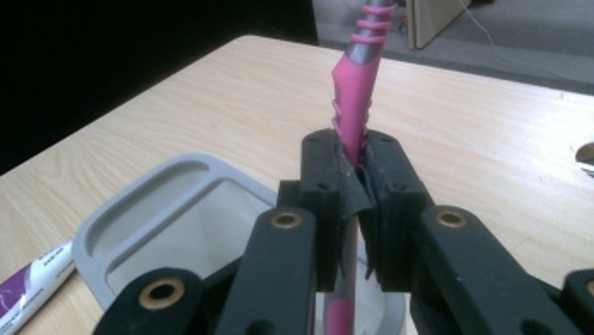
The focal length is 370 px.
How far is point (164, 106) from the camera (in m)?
0.50
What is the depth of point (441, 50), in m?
1.65
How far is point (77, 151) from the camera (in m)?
0.46
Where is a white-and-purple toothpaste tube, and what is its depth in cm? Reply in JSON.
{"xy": [4, 310], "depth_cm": 26.8}
